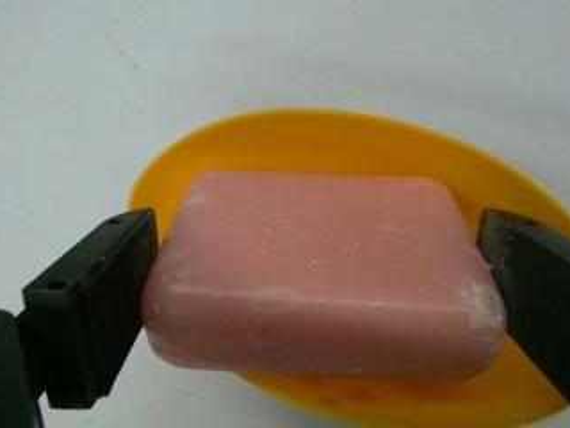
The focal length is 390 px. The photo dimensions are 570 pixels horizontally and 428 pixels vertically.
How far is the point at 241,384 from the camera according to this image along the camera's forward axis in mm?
152

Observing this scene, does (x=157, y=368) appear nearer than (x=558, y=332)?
No

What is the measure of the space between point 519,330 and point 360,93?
121 millimetres

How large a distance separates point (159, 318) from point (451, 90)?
146mm

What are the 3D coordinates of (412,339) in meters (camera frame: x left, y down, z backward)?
(-0.023, 0.023, -0.071)

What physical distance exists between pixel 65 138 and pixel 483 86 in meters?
0.209

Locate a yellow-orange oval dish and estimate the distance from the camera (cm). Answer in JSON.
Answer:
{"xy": [307, 136], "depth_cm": 11.3}

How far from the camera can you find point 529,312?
0.253 ft

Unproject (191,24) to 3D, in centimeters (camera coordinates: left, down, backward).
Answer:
(5.1, -10.3, -20.8)

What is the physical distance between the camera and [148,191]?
0.125m

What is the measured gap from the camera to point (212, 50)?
0.200m

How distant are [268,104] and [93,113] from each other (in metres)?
0.101

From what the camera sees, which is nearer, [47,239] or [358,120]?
[358,120]

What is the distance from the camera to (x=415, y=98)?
0.164 metres

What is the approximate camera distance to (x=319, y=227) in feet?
0.284

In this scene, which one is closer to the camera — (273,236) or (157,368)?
(273,236)

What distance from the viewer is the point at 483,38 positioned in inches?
6.44

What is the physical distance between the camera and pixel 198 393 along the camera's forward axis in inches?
6.12
